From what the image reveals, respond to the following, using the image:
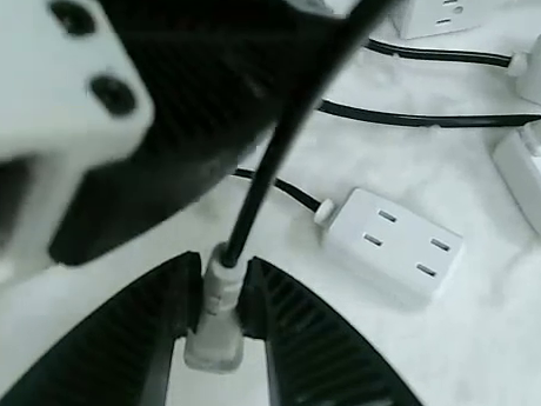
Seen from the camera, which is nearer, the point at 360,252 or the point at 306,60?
the point at 306,60

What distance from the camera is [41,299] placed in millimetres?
209

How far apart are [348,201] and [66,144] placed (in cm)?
16.5

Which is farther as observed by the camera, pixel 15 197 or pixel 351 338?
pixel 351 338

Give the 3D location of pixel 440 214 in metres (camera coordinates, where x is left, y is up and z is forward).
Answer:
(-0.071, -0.005, 0.226)

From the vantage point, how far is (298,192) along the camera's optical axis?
0.220 meters

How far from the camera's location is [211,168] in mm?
69

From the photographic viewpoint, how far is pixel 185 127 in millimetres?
67

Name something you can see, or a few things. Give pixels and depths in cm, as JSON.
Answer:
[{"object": "plug", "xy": [212, 338], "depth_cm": 13.0}]

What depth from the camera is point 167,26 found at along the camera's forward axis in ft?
0.282

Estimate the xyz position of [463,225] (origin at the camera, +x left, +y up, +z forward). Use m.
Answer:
(-0.080, -0.009, 0.224)

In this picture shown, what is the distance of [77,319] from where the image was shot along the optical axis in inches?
8.09

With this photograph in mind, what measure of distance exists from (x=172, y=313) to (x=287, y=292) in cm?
2.6

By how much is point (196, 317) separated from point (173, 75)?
0.074 metres

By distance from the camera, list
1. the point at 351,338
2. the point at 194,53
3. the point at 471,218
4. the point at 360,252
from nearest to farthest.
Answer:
the point at 194,53, the point at 351,338, the point at 360,252, the point at 471,218

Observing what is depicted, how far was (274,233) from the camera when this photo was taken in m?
0.222

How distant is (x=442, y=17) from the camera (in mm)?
255

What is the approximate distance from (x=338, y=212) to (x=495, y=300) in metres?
0.070
